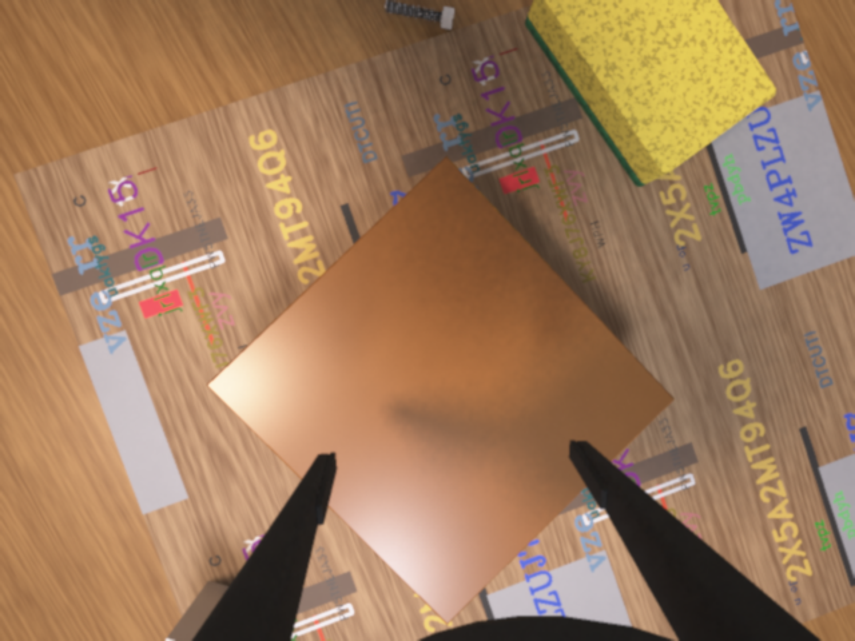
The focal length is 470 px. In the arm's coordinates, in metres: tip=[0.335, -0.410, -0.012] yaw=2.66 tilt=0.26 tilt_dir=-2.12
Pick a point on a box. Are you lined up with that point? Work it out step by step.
Box: at (442, 389)
Going straight down, the gripper lands at: (441, 420)
Offset right in the image ~ 0.001 m
Offset up in the image ~ 0.013 m
Image right, in the arm's axes = (cos(yaw), sin(yaw)) = (cos(2.66), sin(2.66)) = (-0.886, 0.463)
Image up, in the arm's axes = (-sin(yaw), cos(yaw)) = (-0.463, -0.886)
Move = offset right * image right + offset up * image up = 0.001 * (-0.886, 0.463) + 0.013 * (-0.463, -0.886) = (-0.007, -0.011) m
Goal = tip + move = (0.335, -0.410) + (-0.007, -0.011) = (0.328, -0.421) m
Distance to move = sqrt((-0.007)**2 + (-0.011)**2) = 0.013 m
Lined up (within 0.02 m)? 0.013 < 0.02, so yes
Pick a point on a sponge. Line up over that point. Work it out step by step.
Sponge: at (652, 74)
Going straight down, the gripper lands at: (441, 420)
Offset right in the image ~ 0.111 m
Offset up in the image ~ 0.156 m
Image right, in the arm's axes = (cos(yaw), sin(yaw)) = (cos(2.66), sin(2.66)) = (-0.886, 0.463)
Image up, in the arm's axes = (-sin(yaw), cos(yaw)) = (-0.463, -0.886)
Move = offset right * image right + offset up * image up = 0.111 * (-0.886, 0.463) + 0.156 * (-0.463, -0.886) = (-0.171, -0.087) m
Goal = tip + move = (0.335, -0.410) + (-0.171, -0.087) = (0.164, -0.497) m
Distance to move = sqrt((-0.171)**2 + (-0.087)**2) = 0.192 m
Already lined up (within 0.02 m)? 0.192 >= 0.02, so no
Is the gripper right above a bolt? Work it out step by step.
Bolt: at (422, 12)
Going straight down, the gripper lands at: (441, 420)
Offset right in the image ~ 0.003 m
Offset up in the image ~ 0.201 m
Image right, in the arm's axes = (cos(yaw), sin(yaw)) = (cos(2.66), sin(2.66)) = (-0.886, 0.463)
Image up, in the arm's axes = (-sin(yaw), cos(yaw)) = (-0.463, -0.886)
Move = offset right * image right + offset up * image up = 0.003 * (-0.886, 0.463) + 0.201 * (-0.463, -0.886) = (-0.096, -0.177) m
Goal = tip + move = (0.335, -0.410) + (-0.096, -0.177) = (0.239, -0.587) m
Distance to move = sqrt((-0.096)**2 + (-0.177)**2) = 0.201 m
Lined up (within 0.02 m)? 0.201 >= 0.02, so no
